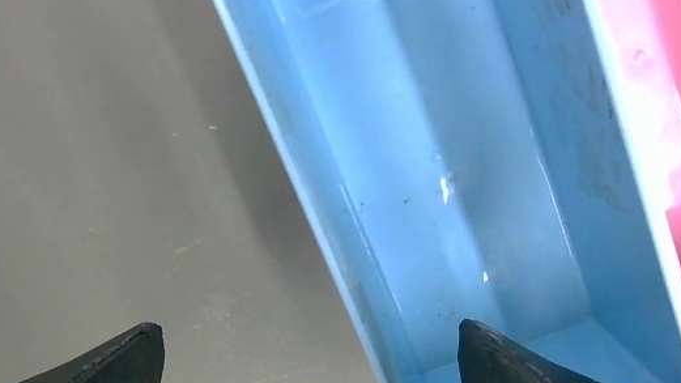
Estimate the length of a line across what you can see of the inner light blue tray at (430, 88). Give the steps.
True size ≈ 7.3 cm
Opposite edges: (318, 239), (614, 114)
Size in pixels = √((614 − 318)² + (239 − 114)²) = 321 px
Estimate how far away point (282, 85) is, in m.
0.145
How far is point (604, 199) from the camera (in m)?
0.138
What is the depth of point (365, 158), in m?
0.185
